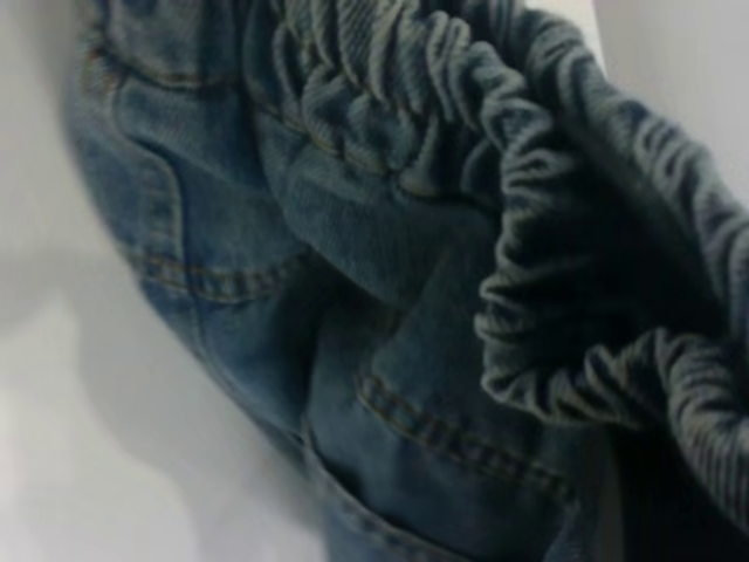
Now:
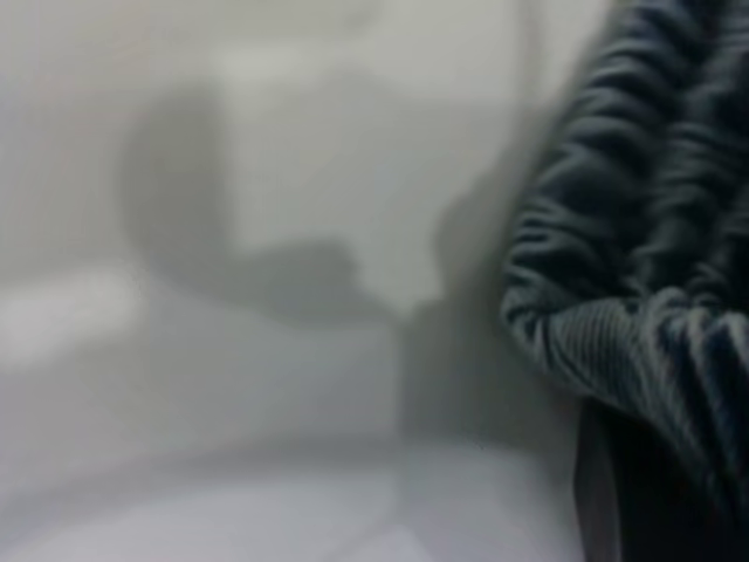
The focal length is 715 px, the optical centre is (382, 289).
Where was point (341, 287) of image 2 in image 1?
out of view
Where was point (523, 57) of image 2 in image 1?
out of view
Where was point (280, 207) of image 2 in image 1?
out of view
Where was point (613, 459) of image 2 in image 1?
on the gripper
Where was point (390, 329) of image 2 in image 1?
out of view
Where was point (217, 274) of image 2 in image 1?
out of view
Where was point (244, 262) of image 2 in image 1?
out of view
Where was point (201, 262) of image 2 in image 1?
out of view
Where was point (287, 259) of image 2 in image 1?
out of view
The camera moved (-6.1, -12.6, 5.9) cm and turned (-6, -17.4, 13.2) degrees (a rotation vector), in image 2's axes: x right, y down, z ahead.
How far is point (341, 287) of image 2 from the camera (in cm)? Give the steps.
In image 1: out of view, so can't triangulate
Depth by eye: about 16.4 cm
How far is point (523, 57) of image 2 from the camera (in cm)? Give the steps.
In image 1: out of view, so can't triangulate
Depth by eye: about 16.7 cm
